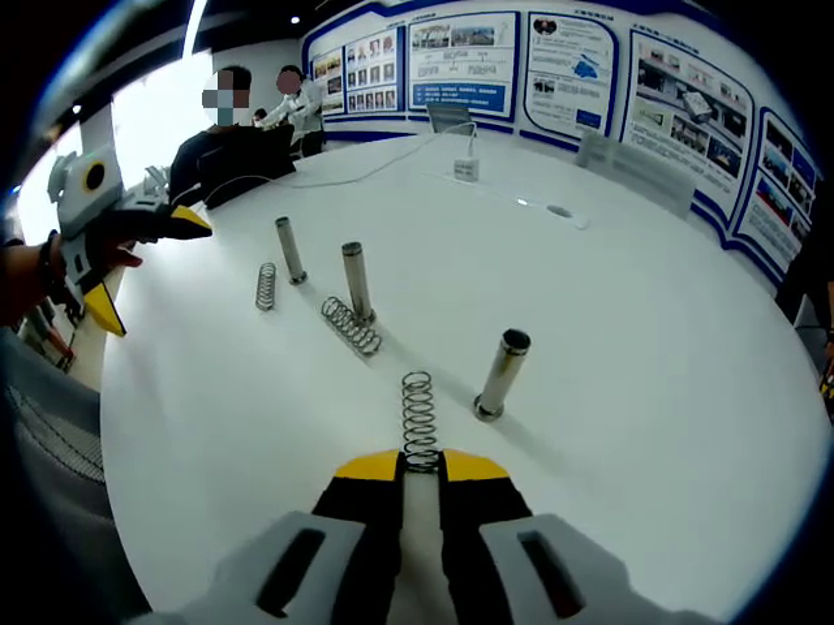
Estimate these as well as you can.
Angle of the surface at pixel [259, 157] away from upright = 11 degrees
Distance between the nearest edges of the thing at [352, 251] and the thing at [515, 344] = 8.6 centimeters
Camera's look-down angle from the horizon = 44 degrees
